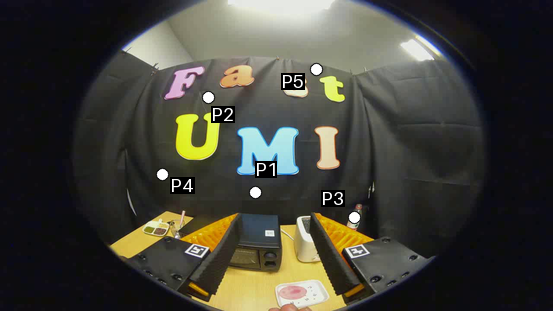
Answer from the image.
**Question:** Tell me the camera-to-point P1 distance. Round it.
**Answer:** Around 30 inches.

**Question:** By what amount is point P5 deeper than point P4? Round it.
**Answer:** Approximately 12 inches.

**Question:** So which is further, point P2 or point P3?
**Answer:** Point P2 is farther.

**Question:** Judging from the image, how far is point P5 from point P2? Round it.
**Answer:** Just about 35 inches.

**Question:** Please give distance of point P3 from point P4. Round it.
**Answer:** Best guess: 43 inches.

